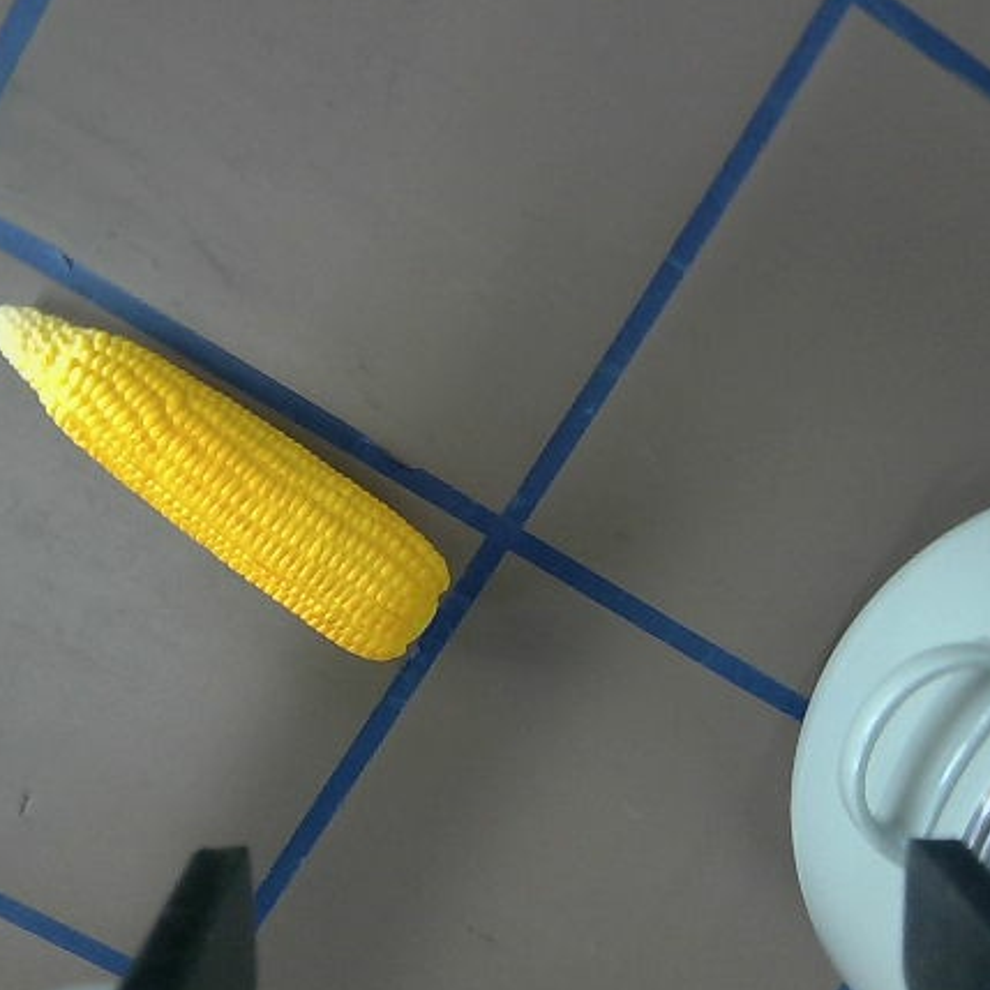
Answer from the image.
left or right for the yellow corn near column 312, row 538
left
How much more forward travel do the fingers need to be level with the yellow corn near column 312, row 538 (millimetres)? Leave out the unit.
209
